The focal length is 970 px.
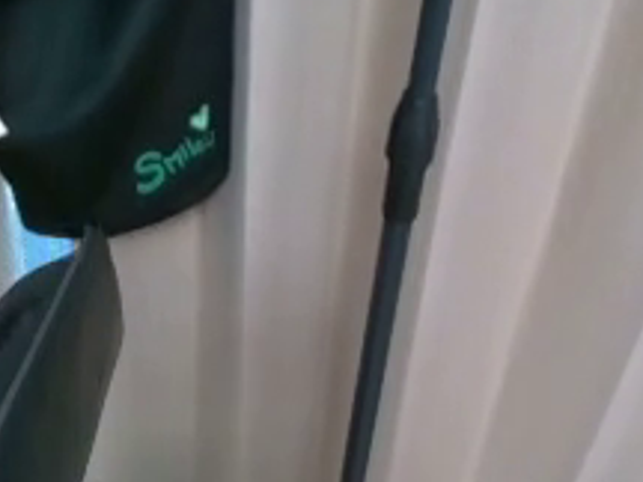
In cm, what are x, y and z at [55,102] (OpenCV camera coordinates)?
(-19.9, -10.2, 74.6)

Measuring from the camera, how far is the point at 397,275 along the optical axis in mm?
702

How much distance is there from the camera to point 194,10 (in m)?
0.815

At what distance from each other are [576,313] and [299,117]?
34.0 cm

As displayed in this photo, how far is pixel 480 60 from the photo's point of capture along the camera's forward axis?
0.793 metres

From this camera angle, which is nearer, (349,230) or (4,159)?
(4,159)

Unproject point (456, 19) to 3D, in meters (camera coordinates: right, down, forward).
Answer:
(0.113, -0.181, 0.794)

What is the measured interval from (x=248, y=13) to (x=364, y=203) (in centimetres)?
22.7

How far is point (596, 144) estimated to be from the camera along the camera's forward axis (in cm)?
86.4

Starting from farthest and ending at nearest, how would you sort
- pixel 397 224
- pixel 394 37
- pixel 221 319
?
pixel 221 319 → pixel 394 37 → pixel 397 224

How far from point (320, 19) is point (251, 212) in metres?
0.201

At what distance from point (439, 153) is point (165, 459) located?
0.595 meters

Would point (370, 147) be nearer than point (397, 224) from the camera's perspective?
No

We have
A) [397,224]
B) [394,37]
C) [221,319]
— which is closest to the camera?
[397,224]

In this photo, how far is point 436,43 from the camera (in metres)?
0.603

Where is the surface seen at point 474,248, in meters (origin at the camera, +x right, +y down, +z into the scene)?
(0.149, 0.009, 0.917)

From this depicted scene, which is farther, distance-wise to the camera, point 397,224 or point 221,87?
point 221,87

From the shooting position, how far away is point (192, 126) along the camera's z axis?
2.857 feet

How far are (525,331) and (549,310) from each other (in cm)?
4.2

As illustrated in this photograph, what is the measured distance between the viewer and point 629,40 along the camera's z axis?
0.802 m

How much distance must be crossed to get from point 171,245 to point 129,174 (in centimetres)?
19.7

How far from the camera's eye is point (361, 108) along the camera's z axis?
91.5cm

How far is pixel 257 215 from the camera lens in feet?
3.113
